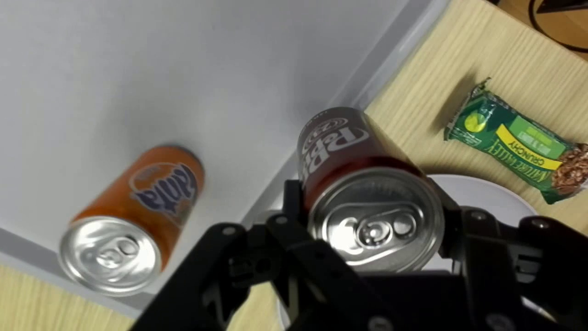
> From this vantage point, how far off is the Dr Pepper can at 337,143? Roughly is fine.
Depth: 16 centimeters.
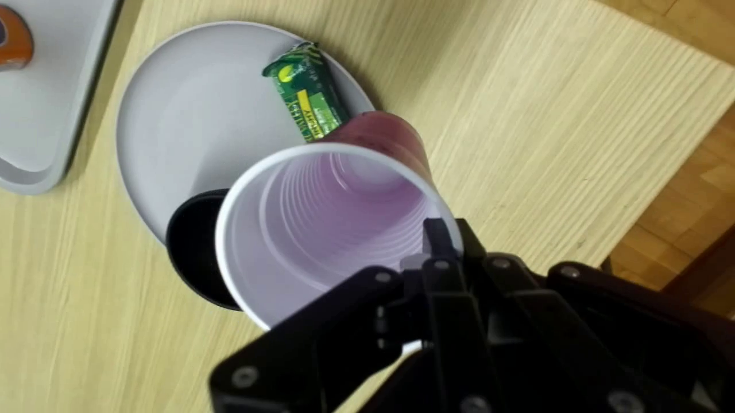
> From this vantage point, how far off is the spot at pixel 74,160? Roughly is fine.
Depth: 43 centimeters.
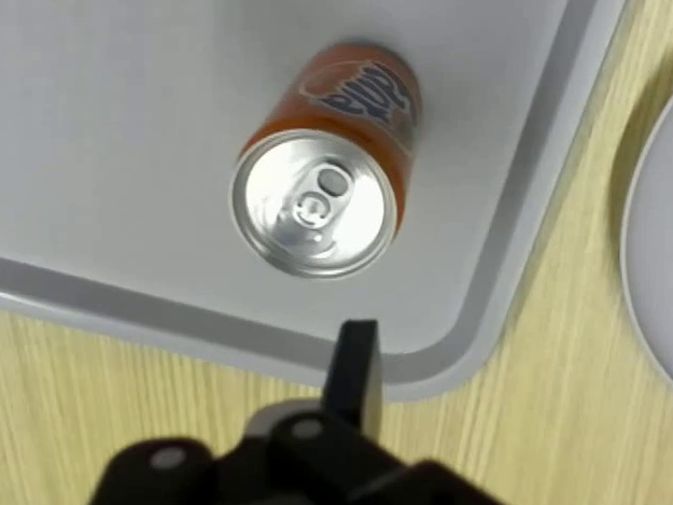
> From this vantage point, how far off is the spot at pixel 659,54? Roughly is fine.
Depth: 31 centimeters.
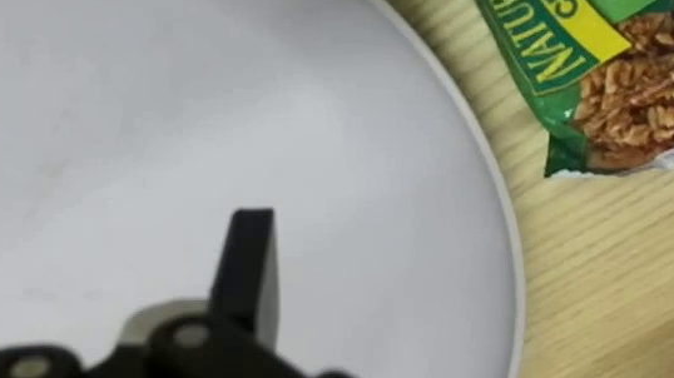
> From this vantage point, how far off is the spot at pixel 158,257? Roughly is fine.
Depth: 26 centimeters.
